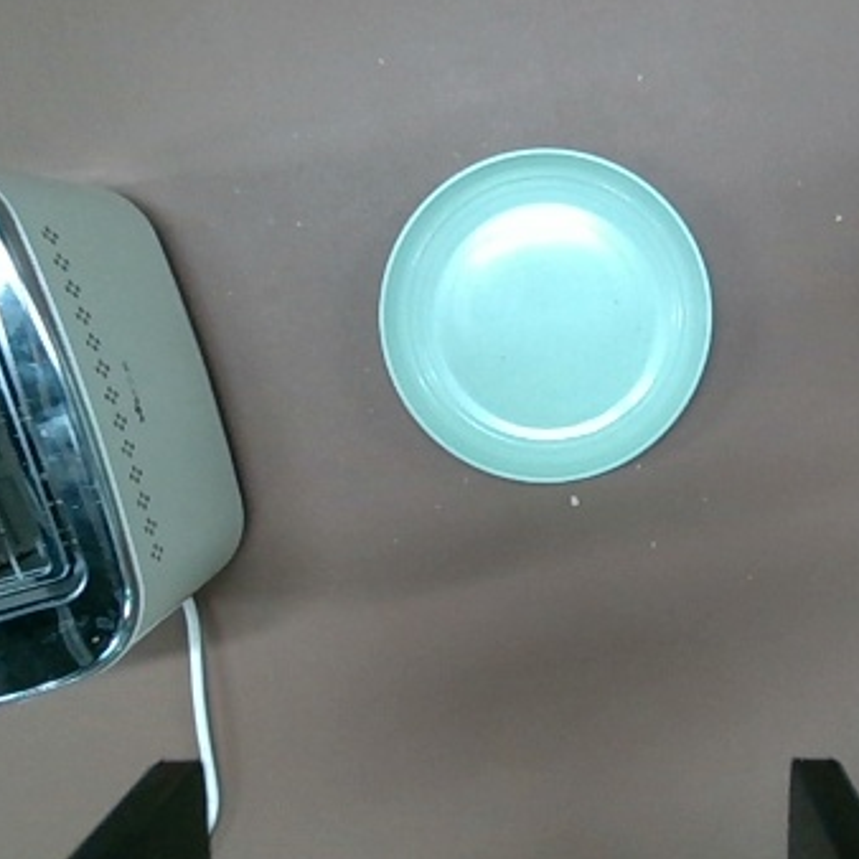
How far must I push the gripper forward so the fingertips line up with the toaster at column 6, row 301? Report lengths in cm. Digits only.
27.1
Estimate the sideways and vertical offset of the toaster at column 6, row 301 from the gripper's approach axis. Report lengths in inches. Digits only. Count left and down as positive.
[9.2, -3.4]
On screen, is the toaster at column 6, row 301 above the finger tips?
yes
